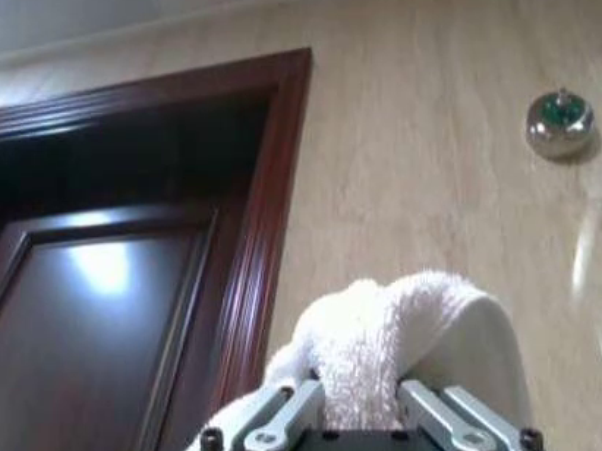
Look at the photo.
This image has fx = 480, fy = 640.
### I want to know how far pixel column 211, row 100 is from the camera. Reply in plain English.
Approximately 1.006 meters.

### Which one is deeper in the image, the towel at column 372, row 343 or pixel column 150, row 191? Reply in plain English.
I'd go with pixel column 150, row 191.

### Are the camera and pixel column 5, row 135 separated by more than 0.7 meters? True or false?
True

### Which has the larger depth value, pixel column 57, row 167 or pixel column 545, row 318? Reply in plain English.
Pixel column 57, row 167, it's more distant.

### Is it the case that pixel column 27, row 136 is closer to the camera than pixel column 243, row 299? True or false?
False

